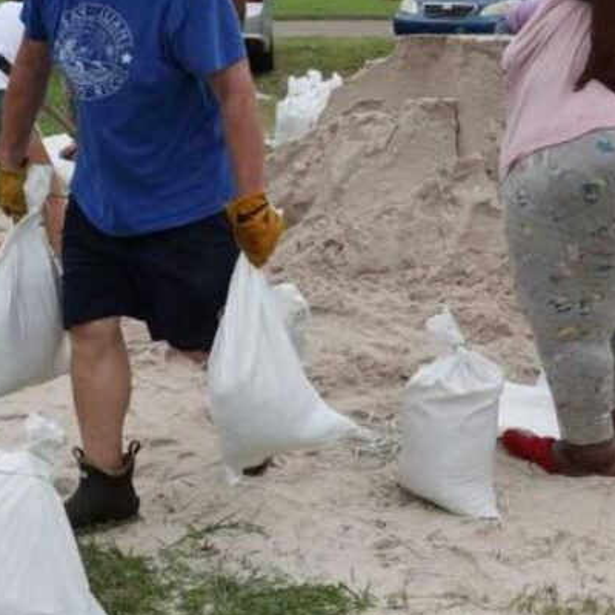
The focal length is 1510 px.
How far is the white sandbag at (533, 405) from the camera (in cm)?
447.3
